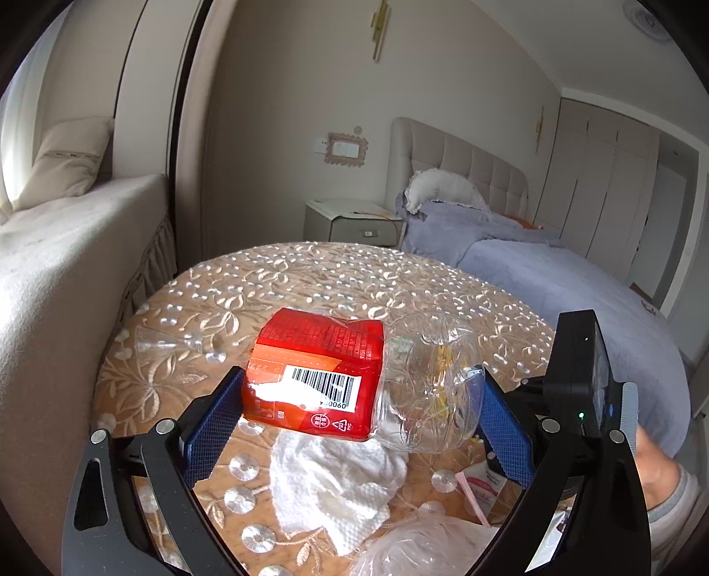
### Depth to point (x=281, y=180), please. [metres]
1.40 m

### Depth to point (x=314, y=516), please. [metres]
0.15 m

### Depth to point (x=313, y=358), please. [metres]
0.10 m

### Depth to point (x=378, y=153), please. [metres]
1.58 m

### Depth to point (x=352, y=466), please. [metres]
0.19 m

